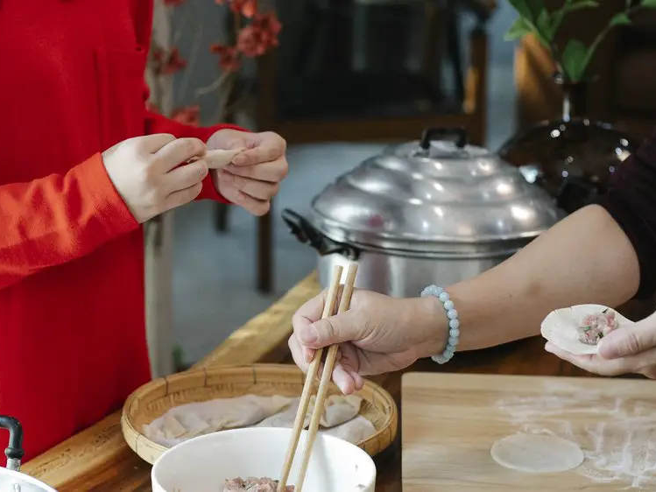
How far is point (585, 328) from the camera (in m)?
1.084
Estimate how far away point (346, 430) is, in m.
1.107
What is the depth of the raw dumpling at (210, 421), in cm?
116.4
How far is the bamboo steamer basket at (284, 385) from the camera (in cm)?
119.8
